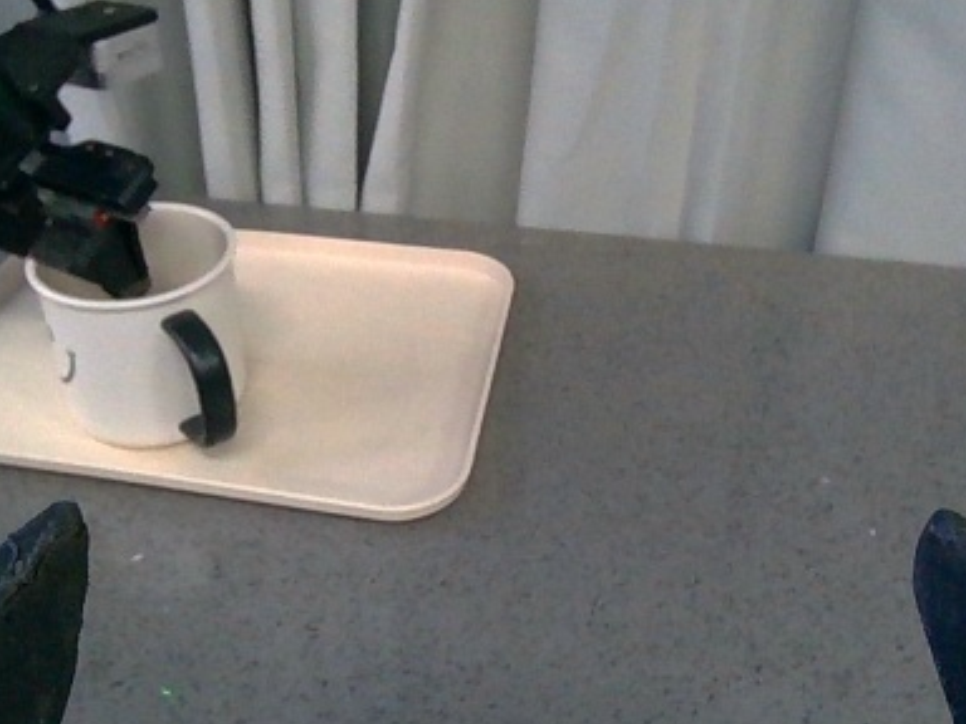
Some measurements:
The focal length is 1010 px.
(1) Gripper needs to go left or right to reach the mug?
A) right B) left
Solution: B
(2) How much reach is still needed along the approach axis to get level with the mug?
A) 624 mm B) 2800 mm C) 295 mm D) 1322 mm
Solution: C
